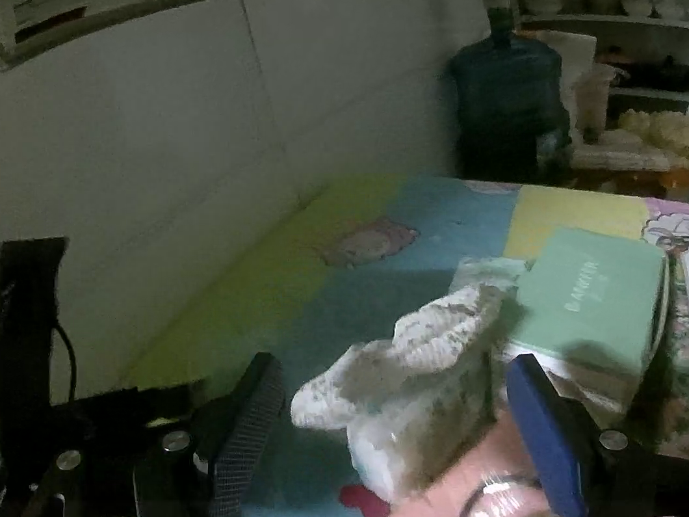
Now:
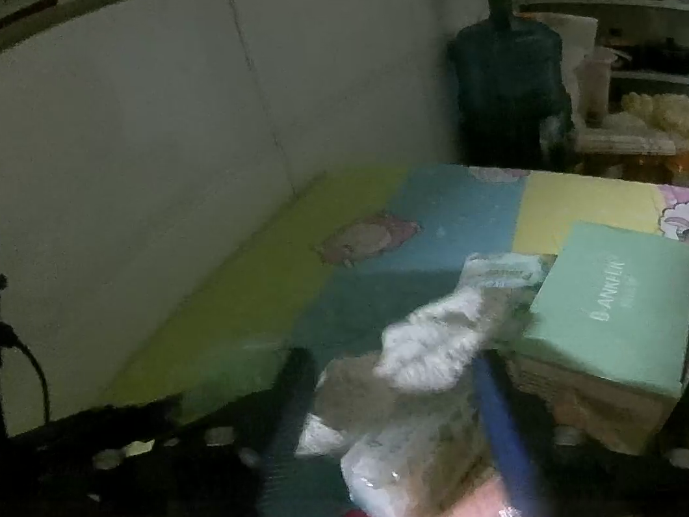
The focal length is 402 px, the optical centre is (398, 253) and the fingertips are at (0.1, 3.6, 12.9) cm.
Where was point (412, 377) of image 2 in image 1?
[420, 355]
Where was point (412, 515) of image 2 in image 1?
[406, 482]
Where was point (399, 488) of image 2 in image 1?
[396, 450]
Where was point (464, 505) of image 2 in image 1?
[451, 473]
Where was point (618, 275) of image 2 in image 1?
[591, 273]
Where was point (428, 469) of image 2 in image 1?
[422, 438]
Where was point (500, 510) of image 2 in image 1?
[482, 474]
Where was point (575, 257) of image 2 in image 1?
[553, 258]
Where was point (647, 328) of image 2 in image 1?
[614, 319]
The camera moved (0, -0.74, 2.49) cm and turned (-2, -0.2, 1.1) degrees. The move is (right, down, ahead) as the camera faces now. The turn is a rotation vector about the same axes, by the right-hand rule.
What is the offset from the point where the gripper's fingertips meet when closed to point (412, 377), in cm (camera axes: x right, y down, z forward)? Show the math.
In image 1: (420, 355)
Lens distortion: small
Corrected for the turn = (420, 355) rotated by (2, 0.2, -1.1) degrees = (423, 340)
Parallax in y = 340 - 377 = -37 px
Pixels from centre = 340 - 253 = 87 px
Depth = (focal length * move down - pixels from centre * move ahead) / parallax = (402 * (-0.74) - 87 * 2.49) / (-37) = (-297.48 - 216.63) / (-37) = -514.11 / (-37) = 13.9 cm
Right of the camera = (x - centre x) * depth / focal length = (412 - 398) * 13.9 / 402 = 0.5 cm
Down from the camera = (y - centre y) * depth / focal length = (377 - 253) * 13.9 / 402 = 4.3 cm
From the fingertips = (right, down, depth) - fingertips = (0.5, 4.3, 13.9) - (0.1, 3.6, 12.9) = (0.4, 0.7, 1.0) cm
Between the fingers? maybe
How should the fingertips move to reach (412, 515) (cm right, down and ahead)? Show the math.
In image 1: (406, 482)
Lens distortion: too large to triangulate
Estimated depth: about 11.9 cm
Right of the camera: about 0.5 cm
Down from the camera: about 9.2 cm
From the fingertips = (right, down, depth) - fingertips = (0.5, 9.2, 11.9) - (0.1, 3.6, 12.9) = (0.4, 5.6, -1.0) cm
Between the fingers? no
